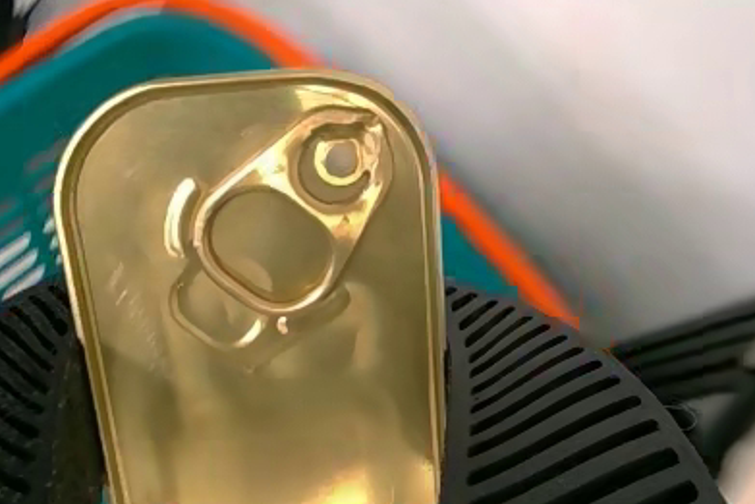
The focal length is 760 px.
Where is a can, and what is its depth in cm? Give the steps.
Location: (248, 217)
Opposite edges: (91, 387), (441, 352)
Size in pixels = sqrt((441 - 91)^2 + (387 - 352)^2) = 352 px
True size: about 5.2 cm
Depth = focal length * true size / size in pixels = 760 * 5.2 / 352 = 11.2 cm
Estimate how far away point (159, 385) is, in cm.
11.2
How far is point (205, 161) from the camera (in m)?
0.108
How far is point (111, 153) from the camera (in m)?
0.107
